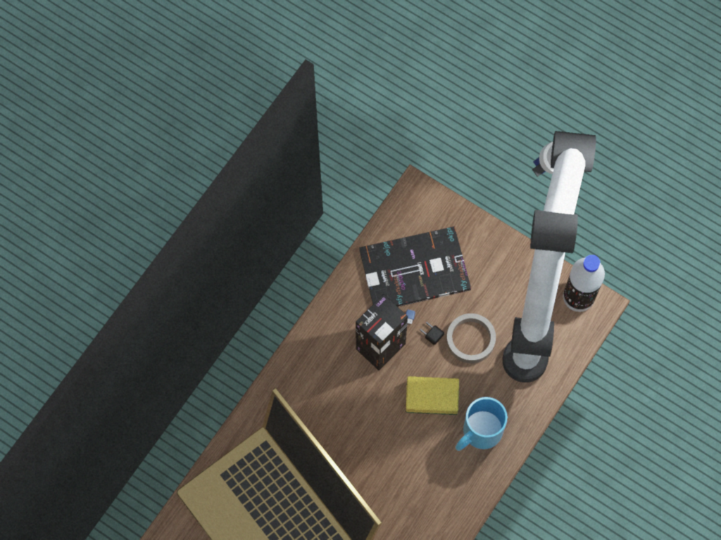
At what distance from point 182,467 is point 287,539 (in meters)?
0.784

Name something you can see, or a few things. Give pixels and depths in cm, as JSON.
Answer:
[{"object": "box", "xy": [381, 332], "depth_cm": 319.6}]

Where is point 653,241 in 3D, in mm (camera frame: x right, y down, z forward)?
(708, -69, 4156)

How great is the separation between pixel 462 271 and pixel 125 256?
1.061m

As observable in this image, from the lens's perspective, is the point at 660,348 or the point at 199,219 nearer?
the point at 199,219

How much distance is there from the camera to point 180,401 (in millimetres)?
3980

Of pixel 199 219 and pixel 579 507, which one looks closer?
pixel 199 219

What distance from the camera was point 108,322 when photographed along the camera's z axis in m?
3.221

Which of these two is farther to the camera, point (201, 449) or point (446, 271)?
point (201, 449)

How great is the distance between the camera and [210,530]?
325.3 centimetres

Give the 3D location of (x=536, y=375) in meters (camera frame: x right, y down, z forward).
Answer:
(0.342, 0.205, 3.329)

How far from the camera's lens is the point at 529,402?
334.5 centimetres

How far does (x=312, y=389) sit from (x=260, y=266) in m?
0.642

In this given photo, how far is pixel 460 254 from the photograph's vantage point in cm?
342.8

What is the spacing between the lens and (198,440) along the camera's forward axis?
4.000 m

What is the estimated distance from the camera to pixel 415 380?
332.7cm

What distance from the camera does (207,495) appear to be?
3275 mm

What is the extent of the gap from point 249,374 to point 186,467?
0.868ft
